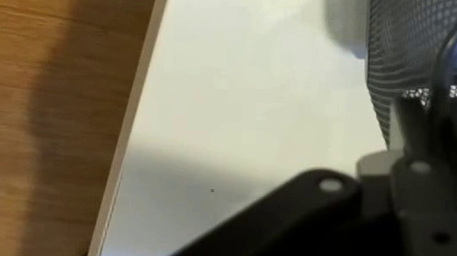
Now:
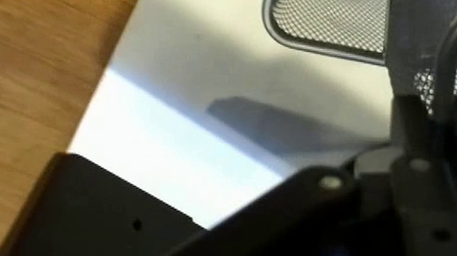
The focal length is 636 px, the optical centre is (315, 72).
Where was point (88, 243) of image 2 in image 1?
out of view
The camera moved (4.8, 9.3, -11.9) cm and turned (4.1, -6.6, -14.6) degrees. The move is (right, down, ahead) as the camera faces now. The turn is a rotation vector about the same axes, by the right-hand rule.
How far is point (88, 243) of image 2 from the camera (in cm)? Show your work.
In image 1: out of view, so can't triangulate
Estimated depth ~ 29.8 cm
